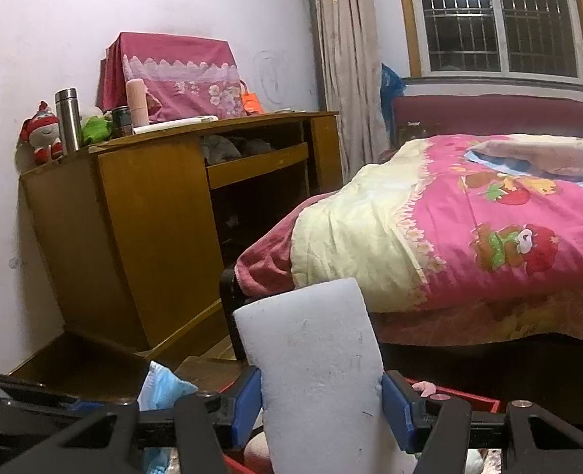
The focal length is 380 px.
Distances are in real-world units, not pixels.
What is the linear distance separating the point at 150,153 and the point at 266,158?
48.5 centimetres

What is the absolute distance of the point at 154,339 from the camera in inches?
34.43

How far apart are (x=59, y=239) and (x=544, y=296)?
108.6cm

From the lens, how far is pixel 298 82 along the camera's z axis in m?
2.550

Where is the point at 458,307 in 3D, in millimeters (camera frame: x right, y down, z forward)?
(202, 82, 422)

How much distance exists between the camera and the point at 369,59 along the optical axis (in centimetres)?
253.2

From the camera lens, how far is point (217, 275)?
3.562 ft

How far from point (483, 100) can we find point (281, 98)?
138.0 cm

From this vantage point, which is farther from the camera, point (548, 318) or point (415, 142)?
point (415, 142)

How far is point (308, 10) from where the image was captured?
2.631 metres

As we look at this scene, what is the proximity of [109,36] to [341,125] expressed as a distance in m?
1.833

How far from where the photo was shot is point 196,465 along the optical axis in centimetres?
6.0

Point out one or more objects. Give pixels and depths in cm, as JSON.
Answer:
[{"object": "upright white foam block", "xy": [317, 384], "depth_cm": 13.4}]

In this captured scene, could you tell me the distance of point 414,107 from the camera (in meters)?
2.514

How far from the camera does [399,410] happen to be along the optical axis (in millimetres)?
103

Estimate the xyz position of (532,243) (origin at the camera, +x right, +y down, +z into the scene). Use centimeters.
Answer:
(27.4, -0.1, 37.3)

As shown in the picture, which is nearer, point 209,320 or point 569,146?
point 569,146

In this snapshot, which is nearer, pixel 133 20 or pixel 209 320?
pixel 209 320
